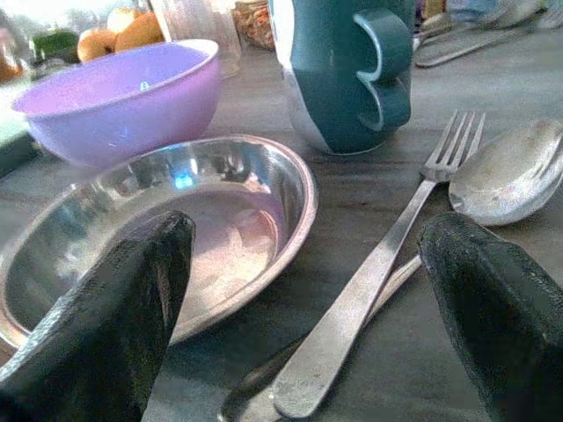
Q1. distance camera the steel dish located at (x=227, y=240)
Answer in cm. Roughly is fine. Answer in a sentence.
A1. The steel dish located at (x=227, y=240) lies at roughly 18cm from the camera.

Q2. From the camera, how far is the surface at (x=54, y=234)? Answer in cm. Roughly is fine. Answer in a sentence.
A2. The surface at (x=54, y=234) is at a depth of 18cm.

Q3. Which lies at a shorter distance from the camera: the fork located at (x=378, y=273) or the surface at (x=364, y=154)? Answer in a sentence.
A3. Of the fork located at (x=378, y=273) and the surface at (x=364, y=154), the camera is closer to the fork located at (x=378, y=273).

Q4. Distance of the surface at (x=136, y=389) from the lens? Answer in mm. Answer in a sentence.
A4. The distance between the lens and the surface at (x=136, y=389) is 65mm.

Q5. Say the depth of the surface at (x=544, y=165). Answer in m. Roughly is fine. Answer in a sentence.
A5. The camera is separated from the surface at (x=544, y=165) by 0.15m.

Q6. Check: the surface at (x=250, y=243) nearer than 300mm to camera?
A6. Yes.

